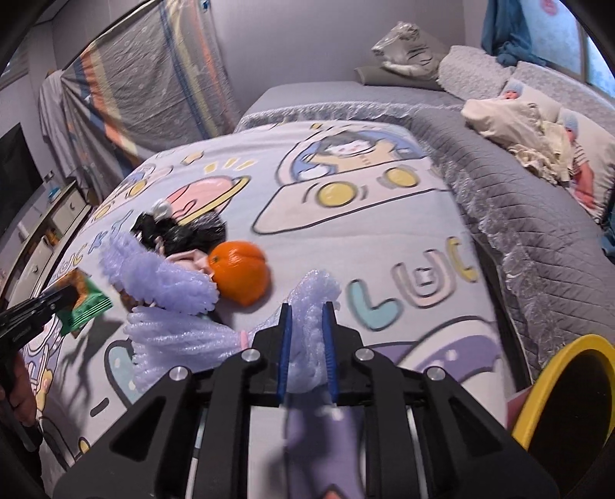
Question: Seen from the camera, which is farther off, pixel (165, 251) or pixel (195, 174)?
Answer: pixel (195, 174)

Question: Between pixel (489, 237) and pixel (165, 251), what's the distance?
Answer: 80.2 cm

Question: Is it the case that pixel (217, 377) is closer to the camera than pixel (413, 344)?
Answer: yes

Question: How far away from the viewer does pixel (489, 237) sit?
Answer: 57.4 cm

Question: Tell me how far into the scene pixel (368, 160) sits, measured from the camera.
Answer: 30.9 cm

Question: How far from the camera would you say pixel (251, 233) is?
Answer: 24.4 cm

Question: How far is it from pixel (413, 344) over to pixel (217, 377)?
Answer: 12.9 cm

